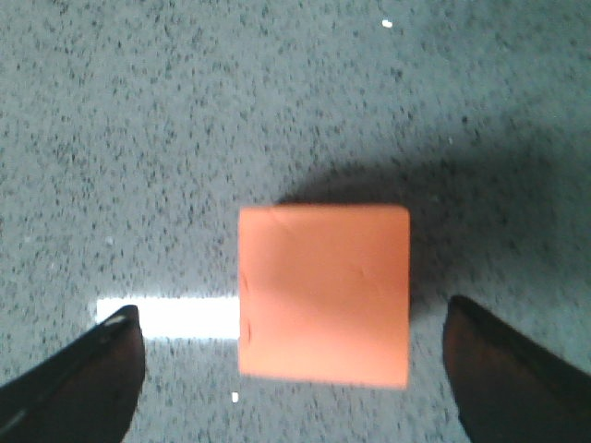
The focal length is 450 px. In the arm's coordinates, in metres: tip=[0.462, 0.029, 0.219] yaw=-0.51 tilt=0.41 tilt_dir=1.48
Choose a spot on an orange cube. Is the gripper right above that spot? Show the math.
Orange cube: pixel (323, 271)
Where the gripper would land: (326, 301)
Error right in the image ≈ -0.001 m
Error up in the image ≈ 0.011 m
Image right, in the arm's axes = (cos(yaw), sin(yaw)) = (cos(-0.51), sin(-0.51)) = (0.873, -0.488)
Image up, in the arm's axes = (-sin(yaw), cos(yaw)) = (0.488, 0.873)
Move = error right * image right + error up * image up = -0.001 * (0.873, -0.488) + 0.011 * (0.488, 0.873) = (0.004, 0.010) m
Goal = tip + move = (0.462, 0.029) + (0.004, 0.010) = (0.466, 0.039) m
Distance to move = sqrt(0.004^2 + 0.010^2) = 0.011 m
Lined up (within 0.02 m)? 0.011 < 0.02, so yes
